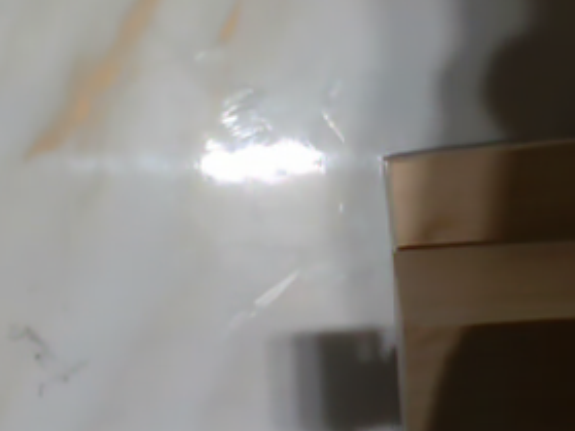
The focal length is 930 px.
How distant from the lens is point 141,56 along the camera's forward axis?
265mm

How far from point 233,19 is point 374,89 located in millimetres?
43

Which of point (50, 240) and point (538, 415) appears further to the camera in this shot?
point (50, 240)

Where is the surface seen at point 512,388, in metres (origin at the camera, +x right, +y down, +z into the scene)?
(0.038, 0.030, 0.156)

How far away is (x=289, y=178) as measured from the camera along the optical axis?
0.869 feet

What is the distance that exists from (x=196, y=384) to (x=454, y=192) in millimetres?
102

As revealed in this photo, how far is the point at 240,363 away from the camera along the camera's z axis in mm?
270

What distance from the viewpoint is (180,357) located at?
271 mm

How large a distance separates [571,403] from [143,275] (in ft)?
0.478

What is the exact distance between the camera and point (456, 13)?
0.846ft

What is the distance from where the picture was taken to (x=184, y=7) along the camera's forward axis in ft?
0.862

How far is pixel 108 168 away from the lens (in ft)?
0.879

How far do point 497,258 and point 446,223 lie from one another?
21 mm

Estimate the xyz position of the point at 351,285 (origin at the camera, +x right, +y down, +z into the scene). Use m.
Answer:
(0.018, 0.020, 0.266)

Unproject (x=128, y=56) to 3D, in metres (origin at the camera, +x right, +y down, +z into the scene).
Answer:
(-0.044, -0.044, 0.265)

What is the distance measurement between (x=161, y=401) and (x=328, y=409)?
0.048 metres

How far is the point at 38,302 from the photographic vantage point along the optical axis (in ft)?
0.894

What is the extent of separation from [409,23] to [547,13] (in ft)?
0.126

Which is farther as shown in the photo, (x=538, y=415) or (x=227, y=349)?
(x=227, y=349)

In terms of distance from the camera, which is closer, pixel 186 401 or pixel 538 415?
pixel 538 415

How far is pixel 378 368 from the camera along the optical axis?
0.267 metres
